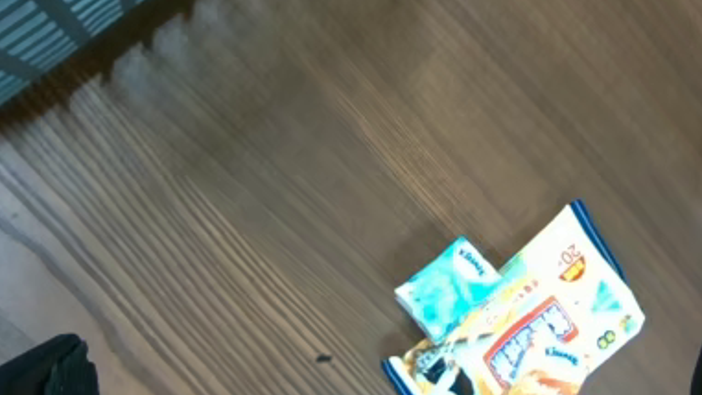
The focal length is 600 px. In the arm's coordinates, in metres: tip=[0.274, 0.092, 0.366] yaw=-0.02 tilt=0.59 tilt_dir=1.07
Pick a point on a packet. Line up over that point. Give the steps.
Packet: at (487, 384)
Where the gripper would land: (245, 224)
Error right in the picture: about 0.193 m
Error up in the picture: about -0.129 m
Picture right, in the arm's axes = (cos(yaw), sin(yaw)) = (cos(-0.02), sin(-0.02)) = (1.000, -0.020)
Picture up, in the arm's axes = (-sin(yaw), cos(yaw)) = (0.020, 1.000)
Move = error right * picture right + error up * picture up = 0.193 * (1.000, -0.020) + (-0.129) * (0.020, 1.000) = (0.190, -0.133) m
Goal = tip + move = (0.274, 0.092) + (0.190, -0.133) = (0.464, -0.041) m
Length of the move = sqrt(0.190^2 + (-0.133)^2) = 0.232 m
Lined up before the move (within 0.02 m)? 0.232 >= 0.02, so no
